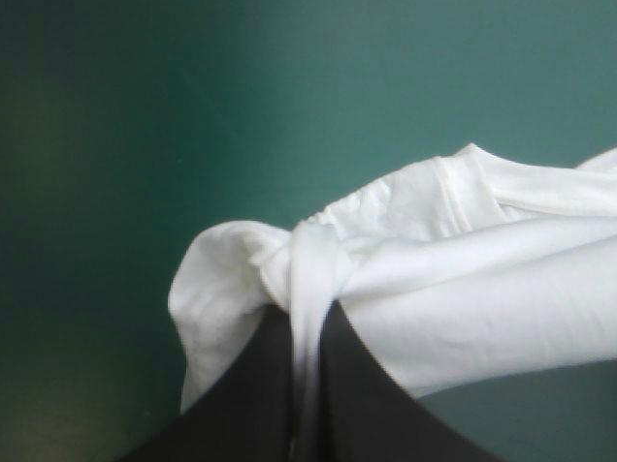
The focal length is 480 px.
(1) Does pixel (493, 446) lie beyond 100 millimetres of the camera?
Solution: yes
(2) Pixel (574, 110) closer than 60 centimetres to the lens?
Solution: yes
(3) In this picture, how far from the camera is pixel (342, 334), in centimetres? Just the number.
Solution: 9.7
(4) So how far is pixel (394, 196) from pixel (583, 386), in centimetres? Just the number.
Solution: 13.0
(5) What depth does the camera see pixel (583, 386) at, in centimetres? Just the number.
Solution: 24.1
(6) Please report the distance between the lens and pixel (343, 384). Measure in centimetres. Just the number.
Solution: 8.0
